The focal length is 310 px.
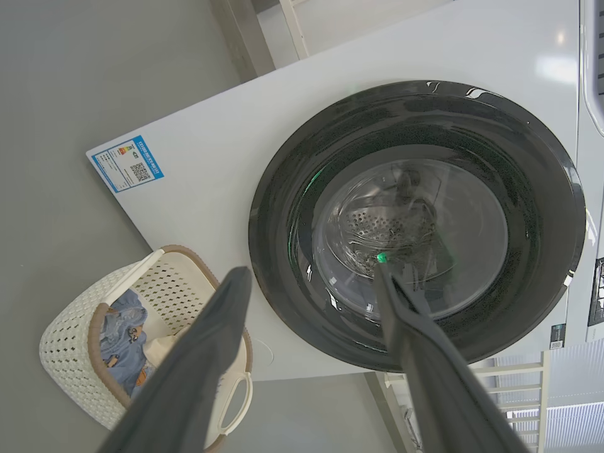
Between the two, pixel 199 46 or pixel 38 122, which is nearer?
pixel 38 122

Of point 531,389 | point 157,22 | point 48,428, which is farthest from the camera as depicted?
point 531,389

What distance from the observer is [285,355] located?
0.648 metres

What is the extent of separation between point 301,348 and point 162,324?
0.865ft

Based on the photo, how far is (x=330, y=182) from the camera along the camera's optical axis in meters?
0.416

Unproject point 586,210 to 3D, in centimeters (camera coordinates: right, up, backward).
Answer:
(37.8, 2.1, -37.9)

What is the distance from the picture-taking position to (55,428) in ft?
1.264

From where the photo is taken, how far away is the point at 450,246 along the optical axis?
474 millimetres

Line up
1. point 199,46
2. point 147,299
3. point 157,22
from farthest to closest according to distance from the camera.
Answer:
1. point 199,46
2. point 157,22
3. point 147,299

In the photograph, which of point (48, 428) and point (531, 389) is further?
point (531, 389)

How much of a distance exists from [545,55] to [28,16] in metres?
0.709

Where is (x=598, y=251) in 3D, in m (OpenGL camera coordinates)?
(0.425, -0.037, -0.408)

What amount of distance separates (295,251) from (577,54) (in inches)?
16.27

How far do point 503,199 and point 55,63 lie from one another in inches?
27.62

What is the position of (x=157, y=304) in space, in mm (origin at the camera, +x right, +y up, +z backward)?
(-249, -136, -554)

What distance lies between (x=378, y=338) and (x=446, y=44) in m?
0.437

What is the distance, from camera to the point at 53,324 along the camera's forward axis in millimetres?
400

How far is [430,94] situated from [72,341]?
47.8cm

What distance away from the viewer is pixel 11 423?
1.137 feet

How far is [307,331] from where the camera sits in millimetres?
531

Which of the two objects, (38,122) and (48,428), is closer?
(48,428)

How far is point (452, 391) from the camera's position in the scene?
0.064m

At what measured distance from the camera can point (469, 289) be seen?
0.474m
